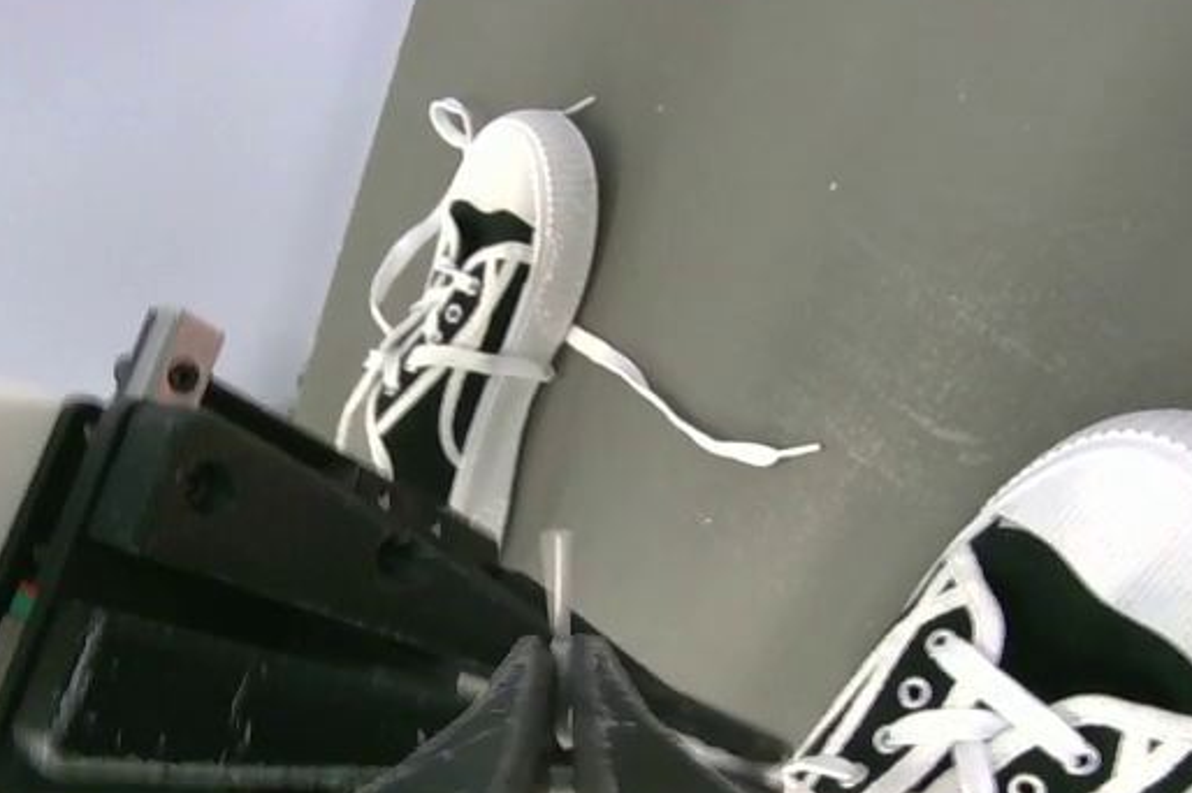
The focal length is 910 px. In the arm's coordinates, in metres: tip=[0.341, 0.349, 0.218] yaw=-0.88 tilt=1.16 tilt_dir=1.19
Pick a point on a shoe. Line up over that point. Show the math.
Shoe: at (1102, 668)
Where the gripper would land: (962, 628)
Offset right in the picture ≈ 0.033 m
Offset up in the picture ≈ -0.009 m
Picture right, in the arm's axes = (cos(yaw), sin(yaw)) = (cos(-0.88), sin(-0.88)) = (0.637, -0.771)
Picture up, in the arm's axes = (-sin(yaw), cos(yaw)) = (0.771, 0.637)
Move = offset right * picture right + offset up * picture up = 0.033 * (0.637, -0.771) + (-0.009) * (0.771, 0.637) = (0.014, -0.031) m
New position = tip + move = (0.341, 0.349) + (0.014, -0.031) = (0.355, 0.318) m
Length of the move = sqrt(0.014^2 + (-0.031)^2) = 0.034 m
Lined up to begin with (within 0.02 m)? 0.034 >= 0.02, so no
